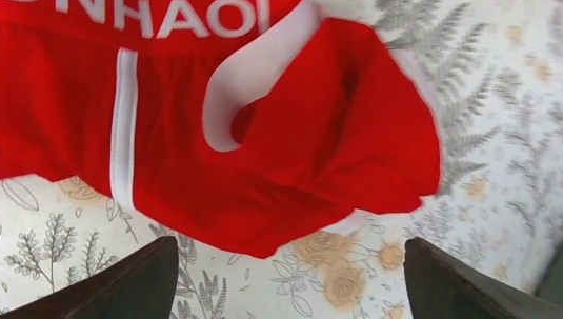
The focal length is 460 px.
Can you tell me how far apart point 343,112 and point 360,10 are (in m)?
0.074

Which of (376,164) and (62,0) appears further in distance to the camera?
(376,164)

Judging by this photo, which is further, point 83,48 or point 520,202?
point 520,202

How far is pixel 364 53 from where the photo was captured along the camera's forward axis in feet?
0.811

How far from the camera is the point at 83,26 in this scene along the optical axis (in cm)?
19.3

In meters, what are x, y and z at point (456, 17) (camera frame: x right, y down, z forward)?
(0.112, -0.090, 0.294)

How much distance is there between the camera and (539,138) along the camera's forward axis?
1.114 feet

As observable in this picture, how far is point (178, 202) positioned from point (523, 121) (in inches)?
10.14

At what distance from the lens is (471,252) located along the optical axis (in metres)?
0.334

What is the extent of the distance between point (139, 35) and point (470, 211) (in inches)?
9.89

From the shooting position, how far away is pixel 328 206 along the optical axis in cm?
25.1

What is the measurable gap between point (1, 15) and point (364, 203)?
0.609 ft

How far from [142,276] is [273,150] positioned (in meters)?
0.105

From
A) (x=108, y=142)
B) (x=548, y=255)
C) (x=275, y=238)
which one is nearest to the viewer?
(x=108, y=142)

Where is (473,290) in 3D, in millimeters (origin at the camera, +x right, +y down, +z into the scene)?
(40, 27, 93)

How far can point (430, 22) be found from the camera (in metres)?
0.288

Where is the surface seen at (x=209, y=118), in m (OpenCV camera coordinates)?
(-0.033, -0.019, 0.213)

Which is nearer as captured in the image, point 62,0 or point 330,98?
point 62,0

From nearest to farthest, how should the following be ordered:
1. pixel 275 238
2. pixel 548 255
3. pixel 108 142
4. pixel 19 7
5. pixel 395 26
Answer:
pixel 19 7
pixel 108 142
pixel 275 238
pixel 395 26
pixel 548 255

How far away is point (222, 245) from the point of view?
23.3 centimetres

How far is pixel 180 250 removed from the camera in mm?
254

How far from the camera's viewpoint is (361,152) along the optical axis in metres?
0.230

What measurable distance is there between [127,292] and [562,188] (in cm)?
36.6
